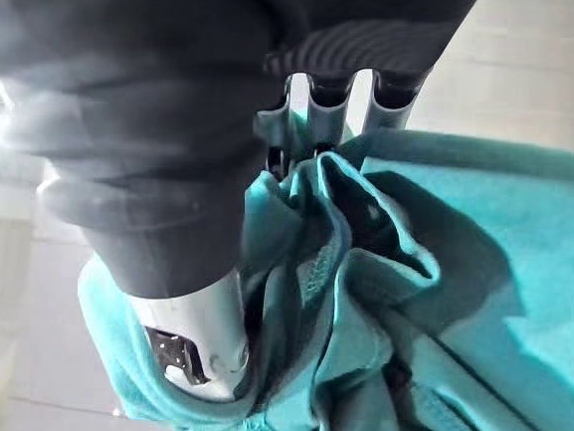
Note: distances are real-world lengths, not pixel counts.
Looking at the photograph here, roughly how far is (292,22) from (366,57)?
0.030 metres

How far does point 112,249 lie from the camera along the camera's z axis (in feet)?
0.204

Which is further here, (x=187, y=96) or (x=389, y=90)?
(x=389, y=90)

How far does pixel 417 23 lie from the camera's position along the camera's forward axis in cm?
6.9

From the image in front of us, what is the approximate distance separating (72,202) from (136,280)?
0.070ft

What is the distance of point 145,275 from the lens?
0.216ft

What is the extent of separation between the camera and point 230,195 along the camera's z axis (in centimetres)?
6.4

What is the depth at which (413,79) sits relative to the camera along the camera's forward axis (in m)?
0.094

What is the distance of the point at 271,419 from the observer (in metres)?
0.079

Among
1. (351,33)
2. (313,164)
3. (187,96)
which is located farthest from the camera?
(313,164)

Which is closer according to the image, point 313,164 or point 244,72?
point 244,72

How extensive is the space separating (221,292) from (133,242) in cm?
2.4

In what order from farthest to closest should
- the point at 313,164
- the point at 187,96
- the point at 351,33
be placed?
the point at 313,164
the point at 351,33
the point at 187,96

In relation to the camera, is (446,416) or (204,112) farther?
(446,416)

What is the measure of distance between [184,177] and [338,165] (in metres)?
0.056

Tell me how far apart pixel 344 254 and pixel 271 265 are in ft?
0.073

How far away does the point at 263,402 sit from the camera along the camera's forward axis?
81 millimetres

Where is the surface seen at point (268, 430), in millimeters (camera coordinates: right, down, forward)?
(-5, 57, 79)

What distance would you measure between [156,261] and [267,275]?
0.036 meters

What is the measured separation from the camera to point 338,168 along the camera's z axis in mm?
99

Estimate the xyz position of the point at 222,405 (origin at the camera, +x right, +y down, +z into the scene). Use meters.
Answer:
(-0.018, 0.052, 0.080)

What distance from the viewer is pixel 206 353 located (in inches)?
2.95

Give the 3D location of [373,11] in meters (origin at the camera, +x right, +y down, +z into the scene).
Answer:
(0.017, -0.041, 0.063)
